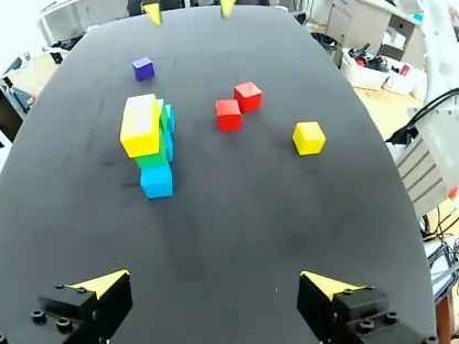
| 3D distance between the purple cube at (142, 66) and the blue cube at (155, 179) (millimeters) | 246 |
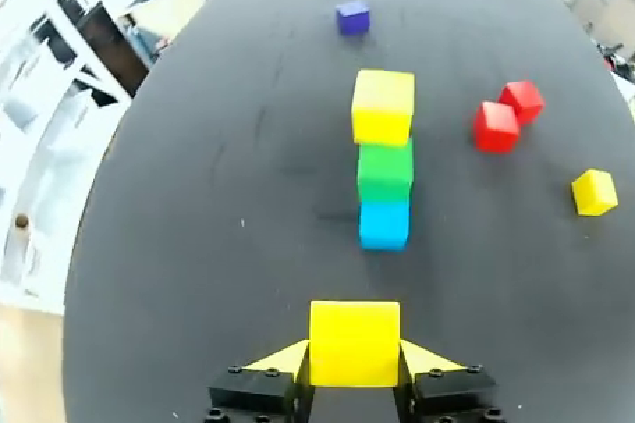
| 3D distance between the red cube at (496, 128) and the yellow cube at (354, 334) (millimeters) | 190 |
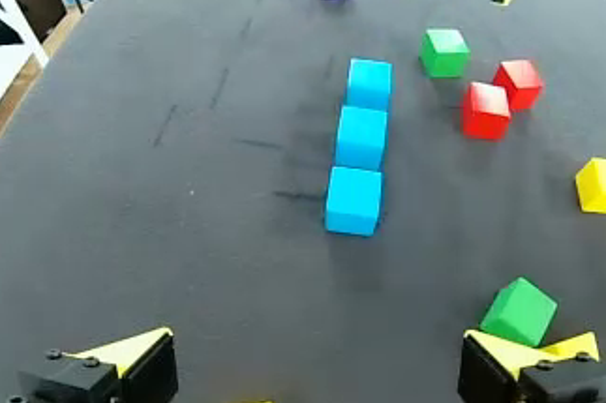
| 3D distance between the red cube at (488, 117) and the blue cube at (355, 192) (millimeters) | 120 |
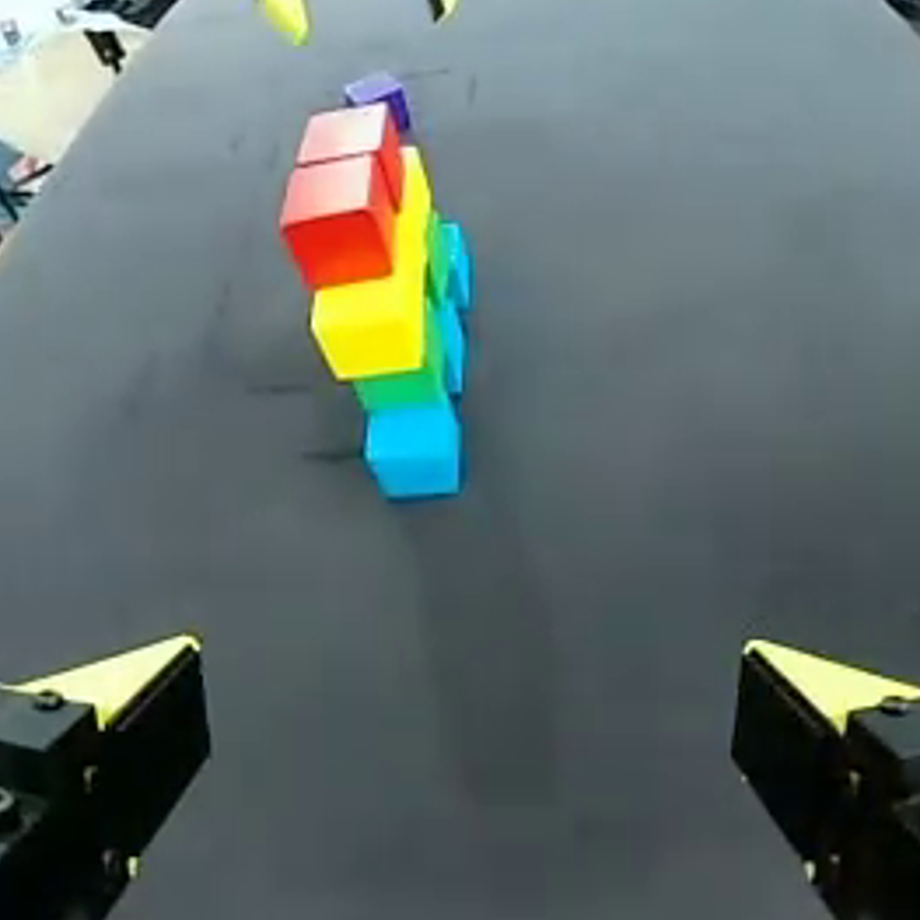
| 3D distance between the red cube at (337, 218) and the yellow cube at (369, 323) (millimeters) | 35 |
